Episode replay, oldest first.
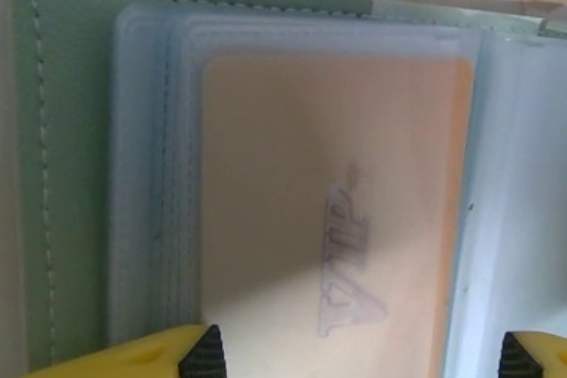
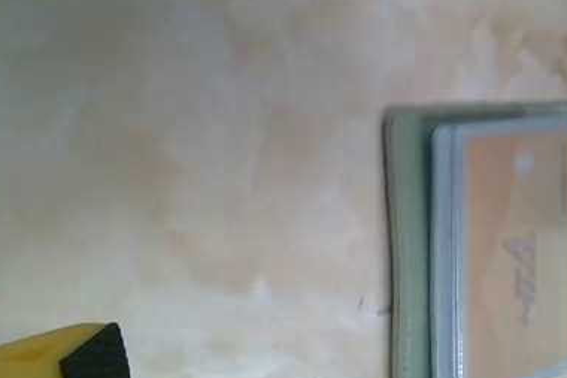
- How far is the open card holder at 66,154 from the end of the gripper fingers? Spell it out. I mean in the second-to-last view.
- two inches
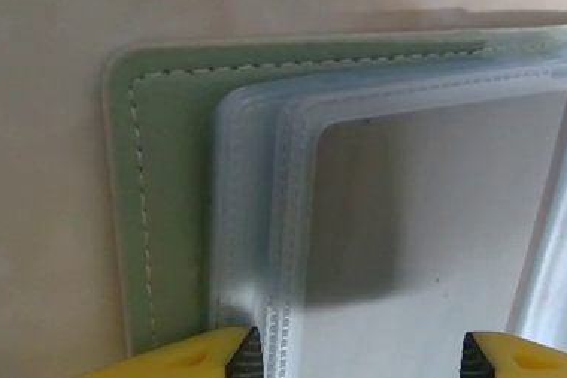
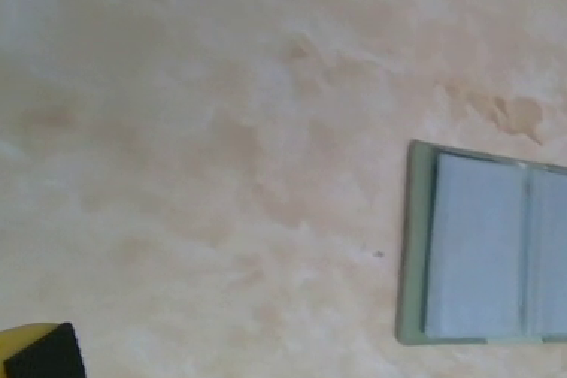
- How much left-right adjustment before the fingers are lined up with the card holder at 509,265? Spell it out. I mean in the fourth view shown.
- three inches right
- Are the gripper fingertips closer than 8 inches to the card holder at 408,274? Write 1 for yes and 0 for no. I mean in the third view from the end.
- 1
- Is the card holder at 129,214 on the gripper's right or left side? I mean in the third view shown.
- left
